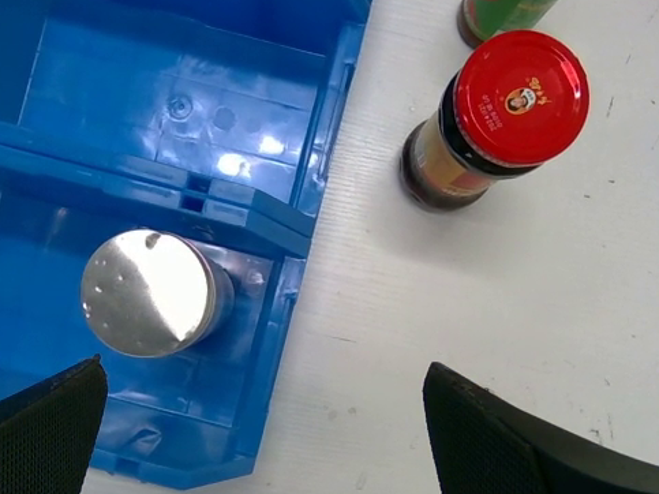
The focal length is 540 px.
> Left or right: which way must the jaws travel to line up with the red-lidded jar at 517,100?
Right.
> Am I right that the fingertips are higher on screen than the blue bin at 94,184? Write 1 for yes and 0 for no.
0.
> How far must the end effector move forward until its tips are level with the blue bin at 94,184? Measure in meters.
0.144 meters.
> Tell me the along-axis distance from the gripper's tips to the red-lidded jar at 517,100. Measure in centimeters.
16.4 centimeters.
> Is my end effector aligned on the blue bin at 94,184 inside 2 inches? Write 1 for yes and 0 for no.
0
